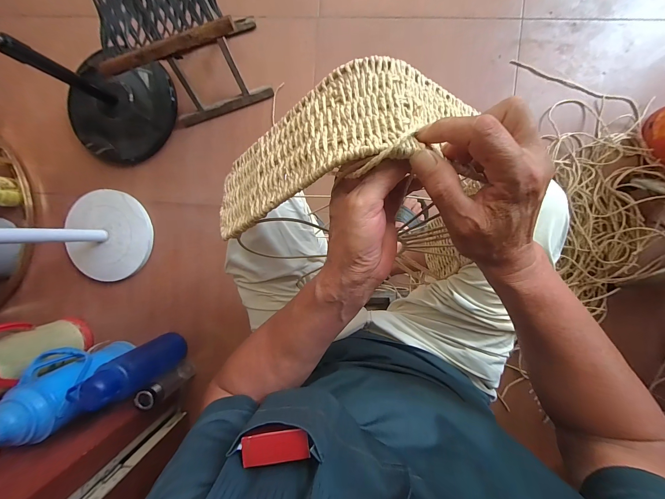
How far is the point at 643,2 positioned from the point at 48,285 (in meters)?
2.015

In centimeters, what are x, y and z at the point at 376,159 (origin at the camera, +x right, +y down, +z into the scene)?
(3.4, -6.9, 21.3)

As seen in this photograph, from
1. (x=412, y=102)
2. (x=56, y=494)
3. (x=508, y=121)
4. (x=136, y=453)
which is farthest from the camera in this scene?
(x=136, y=453)

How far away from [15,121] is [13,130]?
1.20 inches

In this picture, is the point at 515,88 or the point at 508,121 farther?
the point at 515,88

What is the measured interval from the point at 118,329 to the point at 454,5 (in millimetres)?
1483

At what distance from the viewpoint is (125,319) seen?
3.122 feet

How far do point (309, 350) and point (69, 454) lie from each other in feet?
2.244

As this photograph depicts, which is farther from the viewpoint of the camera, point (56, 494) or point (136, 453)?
point (136, 453)

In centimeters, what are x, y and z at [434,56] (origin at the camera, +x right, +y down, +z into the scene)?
(29.2, -55.1, 79.9)

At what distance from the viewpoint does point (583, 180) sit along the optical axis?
2.527 feet

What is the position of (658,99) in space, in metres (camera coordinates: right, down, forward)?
(0.878, -0.404, 0.753)

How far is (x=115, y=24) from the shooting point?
2.047ft

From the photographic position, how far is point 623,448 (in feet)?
0.836

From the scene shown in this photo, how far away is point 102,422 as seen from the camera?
67.8 cm

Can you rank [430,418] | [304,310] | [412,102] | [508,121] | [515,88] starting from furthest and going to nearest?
[515,88] → [430,418] → [304,310] → [412,102] → [508,121]

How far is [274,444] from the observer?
22.9cm

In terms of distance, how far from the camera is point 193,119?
87.7cm

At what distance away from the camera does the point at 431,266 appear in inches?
20.49

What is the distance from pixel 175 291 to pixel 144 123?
0.567m

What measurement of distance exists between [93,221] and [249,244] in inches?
29.96

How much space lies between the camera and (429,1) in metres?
0.818
